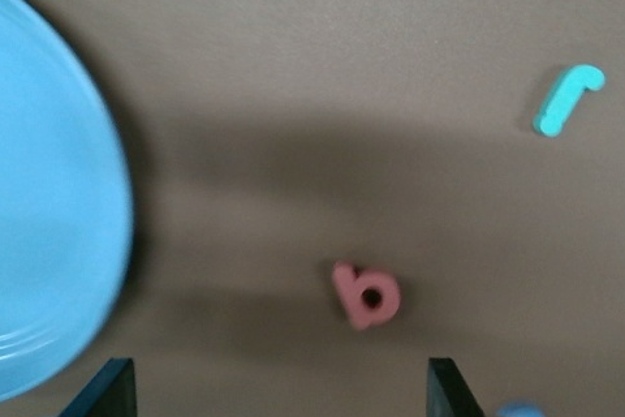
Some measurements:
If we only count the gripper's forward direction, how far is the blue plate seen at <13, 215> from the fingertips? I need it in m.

0.062 m.

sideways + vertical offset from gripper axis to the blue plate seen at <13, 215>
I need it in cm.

12.3 cm to the left / 4.1 cm up.

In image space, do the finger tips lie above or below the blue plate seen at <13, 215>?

Below.

